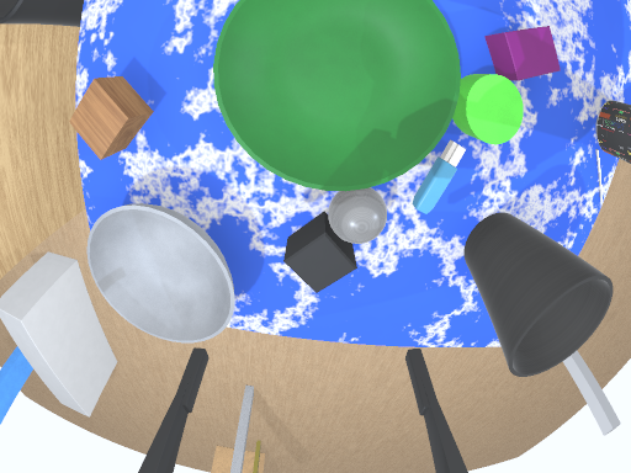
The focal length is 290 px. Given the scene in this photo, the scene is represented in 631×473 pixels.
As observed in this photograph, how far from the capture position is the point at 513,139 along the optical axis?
18.3 cm

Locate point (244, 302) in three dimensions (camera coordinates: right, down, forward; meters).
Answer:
(-0.066, 0.061, 0.260)

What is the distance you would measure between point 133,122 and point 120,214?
0.071m

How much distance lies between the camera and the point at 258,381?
1.614 metres

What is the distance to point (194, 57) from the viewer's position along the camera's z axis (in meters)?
0.159

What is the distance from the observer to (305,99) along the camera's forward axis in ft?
0.566

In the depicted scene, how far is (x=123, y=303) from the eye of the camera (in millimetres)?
224

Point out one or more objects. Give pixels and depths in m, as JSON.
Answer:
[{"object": "cylinder", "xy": [488, 107], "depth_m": 0.151}, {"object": "bowl", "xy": [162, 272], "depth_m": 0.241}, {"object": "block", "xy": [110, 115], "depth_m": 0.145}, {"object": "plug", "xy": [438, 177], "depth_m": 0.187}, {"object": "ball", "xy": [358, 214], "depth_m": 0.175}, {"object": "cube", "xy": [319, 254], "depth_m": 0.191}]

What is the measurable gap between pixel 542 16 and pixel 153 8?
0.290 m

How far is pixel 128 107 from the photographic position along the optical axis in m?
0.152

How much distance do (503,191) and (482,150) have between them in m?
0.043

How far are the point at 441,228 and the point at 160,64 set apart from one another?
9.73 inches

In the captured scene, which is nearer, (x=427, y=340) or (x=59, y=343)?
(x=427, y=340)

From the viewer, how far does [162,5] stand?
13.8 cm

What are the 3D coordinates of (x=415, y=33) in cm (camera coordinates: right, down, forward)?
(6.1, -12.3, 14.1)

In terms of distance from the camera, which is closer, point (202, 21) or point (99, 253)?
point (202, 21)

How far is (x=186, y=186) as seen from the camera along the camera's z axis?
20.5 centimetres

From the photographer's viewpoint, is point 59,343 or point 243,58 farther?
point 59,343
